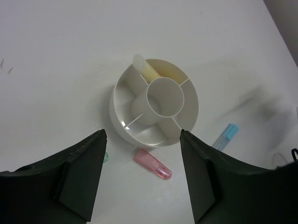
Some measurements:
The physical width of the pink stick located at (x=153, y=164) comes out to 0.026 m.
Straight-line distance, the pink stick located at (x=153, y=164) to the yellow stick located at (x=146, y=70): 0.180 m.
